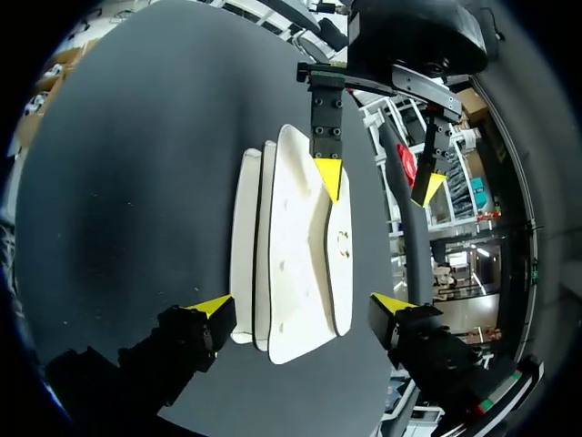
Is the surface at (356, 69) farther from the camera than the surface at (358, 299), or is it the other way around?
Answer:
The surface at (358, 299).
Is the surface at (336, 127) farther from the camera than the surface at (382, 224), or is it the other way around?
Answer:
The surface at (382, 224).
Is the surface at (315, 95) farther from the camera than the surface at (285, 167), or is it the other way around?
Answer:
The surface at (285, 167).
What is the depth value of the surface at (343, 64)?
Answer:
10.1 cm.
How far is it from the surface at (358, 299) over to the surface at (285, 167)?
Answer:
27.5 cm.
Q: distance between the surface at (356, 69) and the surface at (382, 224)?
Answer:
42.9 cm.
